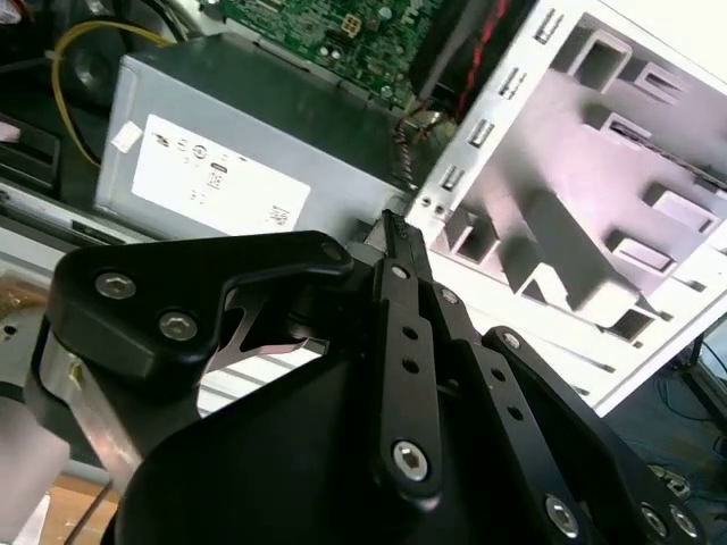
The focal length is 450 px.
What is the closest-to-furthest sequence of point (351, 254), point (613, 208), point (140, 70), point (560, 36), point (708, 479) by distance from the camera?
point (351, 254), point (560, 36), point (140, 70), point (613, 208), point (708, 479)

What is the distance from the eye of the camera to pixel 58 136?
0.701 feet

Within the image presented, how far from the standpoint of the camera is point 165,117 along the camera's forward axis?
0.655ft

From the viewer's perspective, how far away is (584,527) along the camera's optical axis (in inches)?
2.64

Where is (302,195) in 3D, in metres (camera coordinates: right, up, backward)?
(-0.029, 0.035, -0.216)

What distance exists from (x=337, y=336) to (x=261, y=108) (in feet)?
0.465

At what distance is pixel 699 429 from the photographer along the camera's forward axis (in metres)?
1.658

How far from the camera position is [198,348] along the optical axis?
74 mm

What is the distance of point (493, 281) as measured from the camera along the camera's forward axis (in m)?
0.423

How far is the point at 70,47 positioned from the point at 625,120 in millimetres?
399

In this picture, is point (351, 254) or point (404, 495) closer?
point (404, 495)

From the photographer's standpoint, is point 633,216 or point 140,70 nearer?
point 140,70

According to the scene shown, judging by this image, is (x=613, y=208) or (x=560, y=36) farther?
(x=613, y=208)

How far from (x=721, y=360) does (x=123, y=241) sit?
5.443 ft

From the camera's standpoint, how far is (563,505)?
0.069 meters

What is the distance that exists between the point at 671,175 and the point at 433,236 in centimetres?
26.6

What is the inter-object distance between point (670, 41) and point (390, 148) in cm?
22.3

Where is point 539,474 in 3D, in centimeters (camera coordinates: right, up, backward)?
(2.9, -3.3, -7.3)

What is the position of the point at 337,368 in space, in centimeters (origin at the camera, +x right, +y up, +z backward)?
(-0.5, -1.9, -8.8)

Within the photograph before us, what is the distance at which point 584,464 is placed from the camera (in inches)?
3.65

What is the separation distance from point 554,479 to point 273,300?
6.8 cm

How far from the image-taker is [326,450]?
2.76 inches

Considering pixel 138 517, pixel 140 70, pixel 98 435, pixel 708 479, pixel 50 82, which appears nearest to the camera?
pixel 138 517
